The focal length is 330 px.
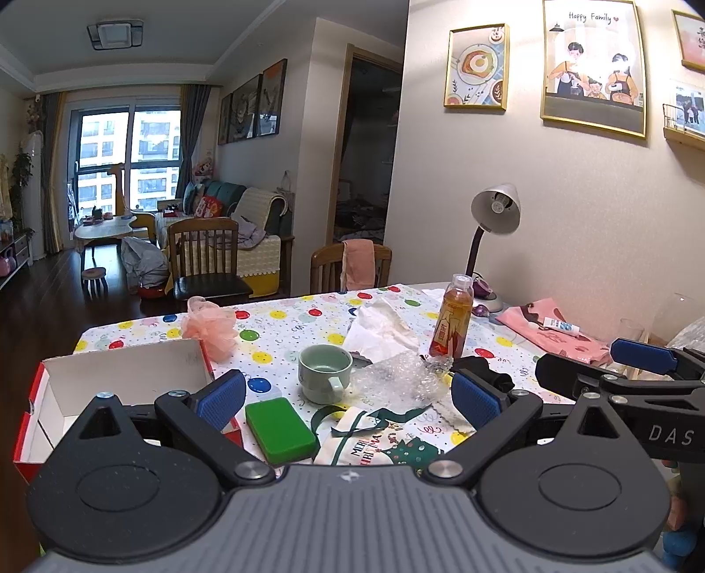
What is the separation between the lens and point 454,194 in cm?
121.2

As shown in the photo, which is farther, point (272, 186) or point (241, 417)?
point (272, 186)

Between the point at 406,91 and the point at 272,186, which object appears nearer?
the point at 406,91

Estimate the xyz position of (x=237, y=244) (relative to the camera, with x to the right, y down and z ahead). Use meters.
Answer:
(-0.682, -0.310, 1.924)

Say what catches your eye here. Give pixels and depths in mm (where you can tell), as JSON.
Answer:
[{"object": "green mug", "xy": [325, 372]}, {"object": "bottle", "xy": [453, 323], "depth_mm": 629}]

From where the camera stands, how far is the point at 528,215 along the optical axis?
0.978 meters

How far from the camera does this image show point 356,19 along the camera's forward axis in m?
1.794

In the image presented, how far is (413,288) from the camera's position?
42.77 inches

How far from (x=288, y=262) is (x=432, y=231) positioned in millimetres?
1264

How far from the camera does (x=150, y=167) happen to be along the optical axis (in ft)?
13.056

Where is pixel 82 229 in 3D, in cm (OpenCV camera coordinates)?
(-280.5, -69.2, 258.1)

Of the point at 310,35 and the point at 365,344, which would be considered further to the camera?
the point at 310,35

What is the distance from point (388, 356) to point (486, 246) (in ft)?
2.406

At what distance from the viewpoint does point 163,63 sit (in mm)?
2934

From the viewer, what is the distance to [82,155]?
10.716 ft

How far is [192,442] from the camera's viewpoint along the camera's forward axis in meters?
0.069

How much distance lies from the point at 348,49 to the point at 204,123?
114.34 inches

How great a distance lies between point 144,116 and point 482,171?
15.566 ft
